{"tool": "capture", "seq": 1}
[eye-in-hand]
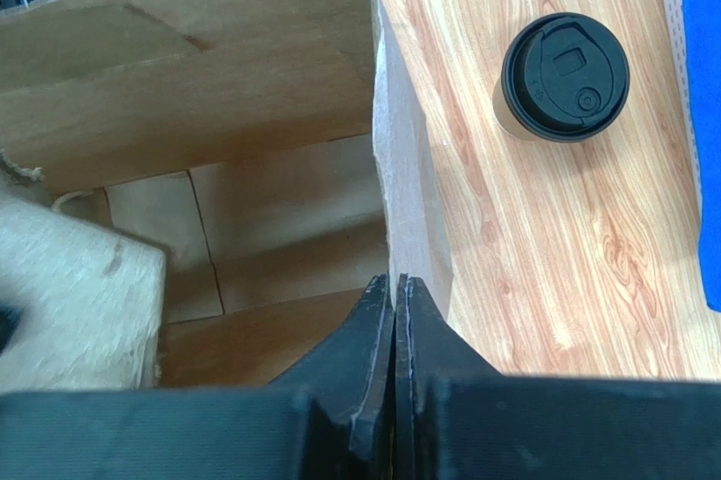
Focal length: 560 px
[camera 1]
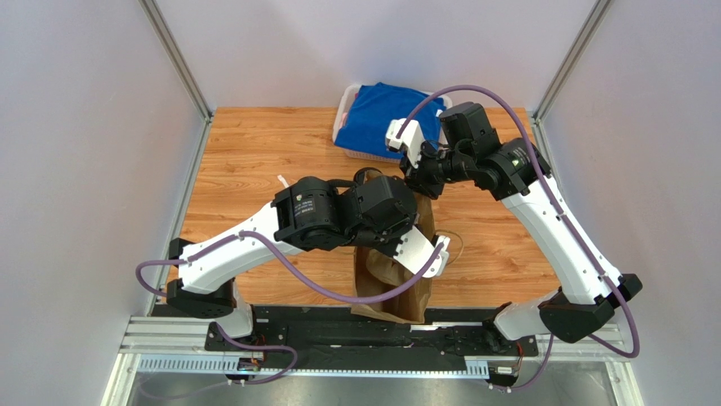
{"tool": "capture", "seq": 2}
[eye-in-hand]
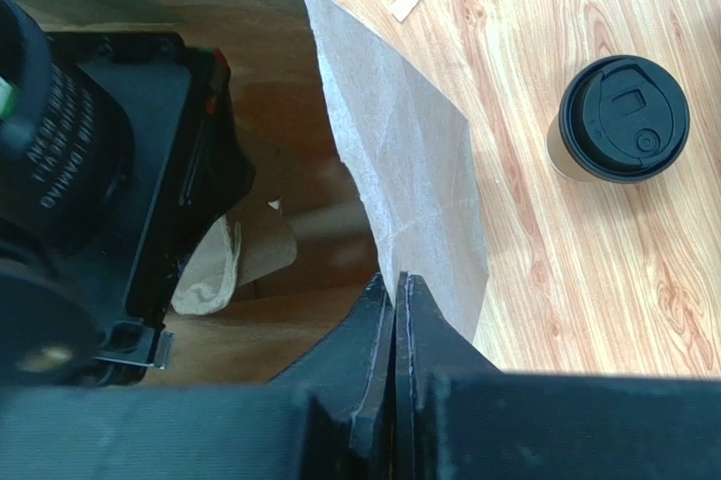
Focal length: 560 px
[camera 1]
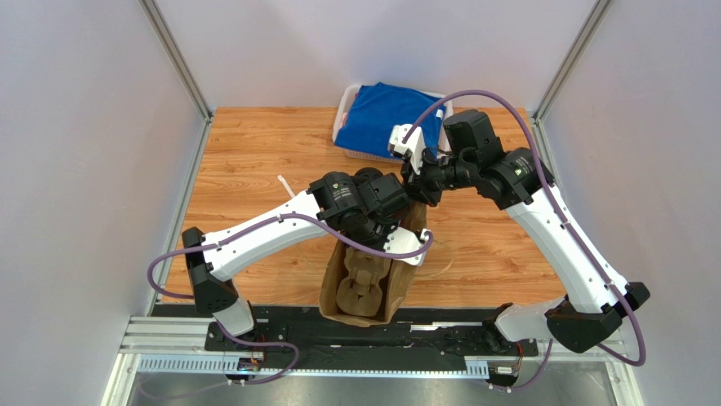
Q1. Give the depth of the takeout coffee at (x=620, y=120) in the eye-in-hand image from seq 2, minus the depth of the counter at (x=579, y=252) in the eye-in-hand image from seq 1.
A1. -10.8 centimetres

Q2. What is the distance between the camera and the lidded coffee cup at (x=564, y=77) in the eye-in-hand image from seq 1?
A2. 37.5 centimetres

